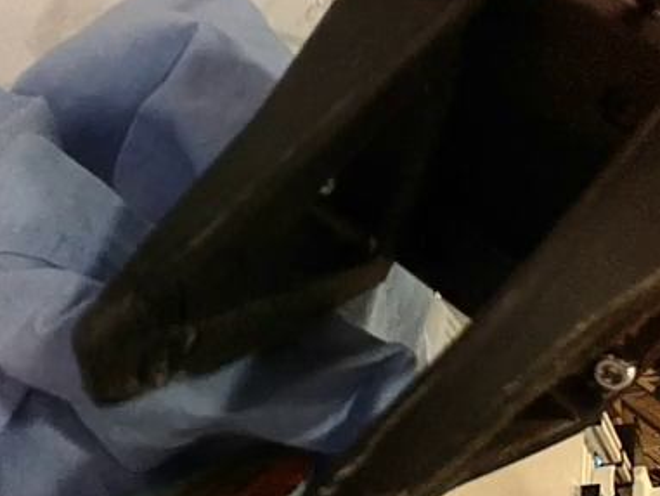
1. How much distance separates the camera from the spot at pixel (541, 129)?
9.1 cm
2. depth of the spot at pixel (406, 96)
7.6 cm
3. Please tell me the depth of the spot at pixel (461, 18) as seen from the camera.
7.7 cm
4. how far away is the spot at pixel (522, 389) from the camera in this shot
5.0 cm
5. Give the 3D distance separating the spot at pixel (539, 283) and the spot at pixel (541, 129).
4.7 cm
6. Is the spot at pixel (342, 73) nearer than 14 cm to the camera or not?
yes
